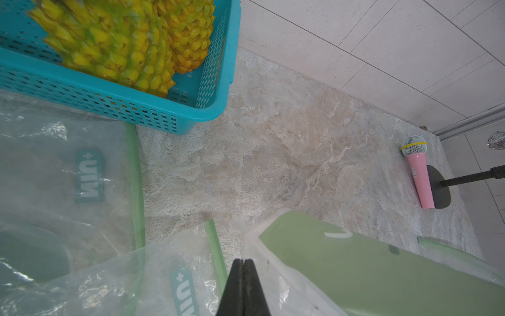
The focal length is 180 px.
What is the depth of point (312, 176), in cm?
34.0
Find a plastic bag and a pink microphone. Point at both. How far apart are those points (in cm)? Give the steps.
Plastic bag: pixel (71, 191), depth ≈ 19.8 cm
Pink microphone: pixel (414, 147), depth ≈ 45.4 cm
Difference across the image ≈ 63.8 cm
Depth difference = 45.4 − 19.8 = 25.6 cm
Distance = √(difference across the image² + depth difference²) = √(63.8² + 25.6²) = 68.7 cm
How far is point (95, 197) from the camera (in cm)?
20.4
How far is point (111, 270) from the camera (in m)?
0.185
